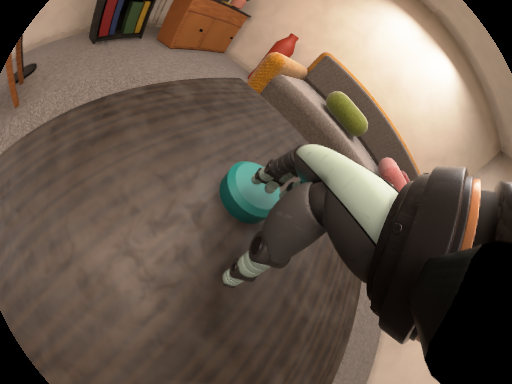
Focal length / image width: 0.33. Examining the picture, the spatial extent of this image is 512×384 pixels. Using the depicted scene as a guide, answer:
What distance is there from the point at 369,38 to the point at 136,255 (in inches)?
102.46

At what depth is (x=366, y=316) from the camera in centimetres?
102.8

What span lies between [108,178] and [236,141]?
0.758 feet

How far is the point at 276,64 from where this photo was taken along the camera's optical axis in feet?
3.283

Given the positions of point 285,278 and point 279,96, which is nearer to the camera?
point 285,278

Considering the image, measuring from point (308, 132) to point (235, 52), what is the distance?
2016mm

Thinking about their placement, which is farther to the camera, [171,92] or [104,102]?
[171,92]

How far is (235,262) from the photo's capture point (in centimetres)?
12.1

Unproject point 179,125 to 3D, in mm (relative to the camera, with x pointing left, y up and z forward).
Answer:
(130, 113, 254)

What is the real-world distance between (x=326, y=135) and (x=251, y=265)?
49.86 inches

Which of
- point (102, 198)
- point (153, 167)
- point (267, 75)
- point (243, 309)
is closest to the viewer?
point (102, 198)

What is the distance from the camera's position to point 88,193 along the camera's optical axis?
0.421 feet

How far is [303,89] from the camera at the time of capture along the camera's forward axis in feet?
4.062

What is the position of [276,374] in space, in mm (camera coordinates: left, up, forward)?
(-28, -252, 135)

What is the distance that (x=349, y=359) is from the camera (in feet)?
2.299

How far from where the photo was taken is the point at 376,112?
134.9 cm

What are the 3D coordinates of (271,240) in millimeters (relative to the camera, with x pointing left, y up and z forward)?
(-8, -26, 87)

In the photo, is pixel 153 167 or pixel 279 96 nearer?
pixel 153 167

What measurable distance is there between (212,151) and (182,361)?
0.296 metres

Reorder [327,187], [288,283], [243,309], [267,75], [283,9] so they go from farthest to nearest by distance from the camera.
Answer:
[283,9]
[267,75]
[288,283]
[243,309]
[327,187]

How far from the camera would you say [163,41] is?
1.269 m

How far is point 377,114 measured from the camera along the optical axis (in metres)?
1.354

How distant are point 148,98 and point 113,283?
302mm
